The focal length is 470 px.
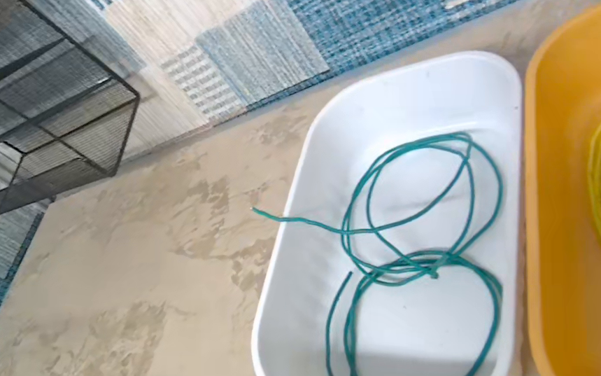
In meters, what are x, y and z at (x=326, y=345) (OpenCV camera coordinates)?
(0.017, 0.106, 0.344)

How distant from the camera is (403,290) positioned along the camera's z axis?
0.349m

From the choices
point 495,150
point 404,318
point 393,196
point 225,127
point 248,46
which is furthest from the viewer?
point 225,127

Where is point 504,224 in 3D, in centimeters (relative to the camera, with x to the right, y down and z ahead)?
(13.6, 2.3, 33.1)

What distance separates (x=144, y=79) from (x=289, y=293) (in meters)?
0.408

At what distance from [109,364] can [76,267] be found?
206 millimetres

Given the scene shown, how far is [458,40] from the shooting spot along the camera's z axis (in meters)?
0.454

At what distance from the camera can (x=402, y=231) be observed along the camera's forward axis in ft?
1.230

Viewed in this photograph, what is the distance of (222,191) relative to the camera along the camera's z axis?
547mm

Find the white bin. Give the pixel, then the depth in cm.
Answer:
(410, 101), 39.4 cm

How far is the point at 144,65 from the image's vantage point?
610 mm

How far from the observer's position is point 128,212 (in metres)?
0.648

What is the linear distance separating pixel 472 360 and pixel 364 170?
0.180 meters

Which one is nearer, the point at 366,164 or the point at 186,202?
the point at 366,164

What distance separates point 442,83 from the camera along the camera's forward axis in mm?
371

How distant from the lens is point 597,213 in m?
0.298

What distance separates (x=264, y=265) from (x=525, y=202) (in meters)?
0.246

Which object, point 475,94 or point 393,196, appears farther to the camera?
point 393,196
